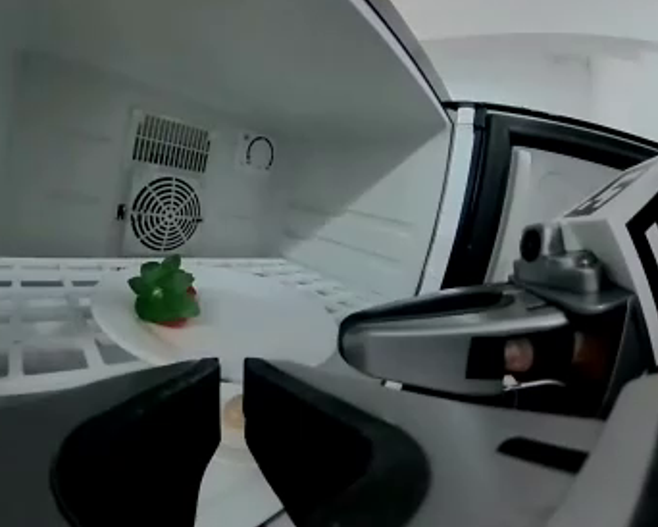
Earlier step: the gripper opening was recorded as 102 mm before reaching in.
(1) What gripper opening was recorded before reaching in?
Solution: The recorded gripper opening was 102 mm.
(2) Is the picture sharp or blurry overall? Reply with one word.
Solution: Blurry
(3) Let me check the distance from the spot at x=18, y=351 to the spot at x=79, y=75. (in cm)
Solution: 22.1 centimeters
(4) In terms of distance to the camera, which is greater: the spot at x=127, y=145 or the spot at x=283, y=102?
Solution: the spot at x=283, y=102
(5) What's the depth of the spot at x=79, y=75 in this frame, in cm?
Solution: 14.6 centimeters
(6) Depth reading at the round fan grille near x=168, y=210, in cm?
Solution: 25.2 centimeters
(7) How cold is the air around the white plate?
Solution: I can't tell the air temperature from a photo.
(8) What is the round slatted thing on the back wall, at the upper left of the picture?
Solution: It looks like a round fan or vent grille.
